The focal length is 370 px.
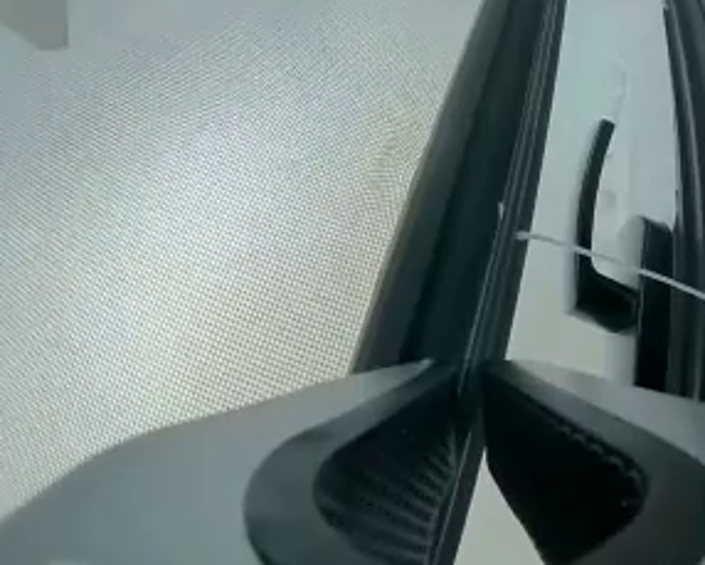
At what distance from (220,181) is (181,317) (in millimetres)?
72

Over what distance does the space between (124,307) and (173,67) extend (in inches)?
5.61

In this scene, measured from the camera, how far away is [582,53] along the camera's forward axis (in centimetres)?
22.5

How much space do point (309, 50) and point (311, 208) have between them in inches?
4.30

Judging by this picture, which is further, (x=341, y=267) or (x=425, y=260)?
(x=341, y=267)

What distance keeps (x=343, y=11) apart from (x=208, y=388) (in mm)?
247

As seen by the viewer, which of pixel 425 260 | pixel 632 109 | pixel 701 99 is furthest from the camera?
pixel 632 109

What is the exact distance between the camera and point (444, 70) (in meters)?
0.217

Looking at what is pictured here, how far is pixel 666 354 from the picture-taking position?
0.151 m

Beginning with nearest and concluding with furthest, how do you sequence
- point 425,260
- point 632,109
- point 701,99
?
1. point 425,260
2. point 701,99
3. point 632,109

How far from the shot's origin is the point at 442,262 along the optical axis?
11.6 cm

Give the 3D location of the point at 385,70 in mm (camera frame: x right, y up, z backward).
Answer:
(16, 136, -215)

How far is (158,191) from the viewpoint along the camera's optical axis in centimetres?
19.8

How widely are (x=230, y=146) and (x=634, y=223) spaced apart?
0.244 metres

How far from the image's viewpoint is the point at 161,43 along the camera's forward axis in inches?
8.30

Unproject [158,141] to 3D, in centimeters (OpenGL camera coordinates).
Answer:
(-11.4, 7.3, -20.2)

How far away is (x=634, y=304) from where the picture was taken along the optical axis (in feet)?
0.540

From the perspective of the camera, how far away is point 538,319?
19.1cm

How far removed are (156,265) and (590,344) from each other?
0.233 metres

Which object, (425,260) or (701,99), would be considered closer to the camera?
(425,260)

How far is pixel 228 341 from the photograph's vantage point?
18.9 centimetres

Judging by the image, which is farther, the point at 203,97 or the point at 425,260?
the point at 203,97

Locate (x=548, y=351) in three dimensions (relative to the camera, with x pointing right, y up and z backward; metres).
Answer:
(0.103, -0.042, -0.187)
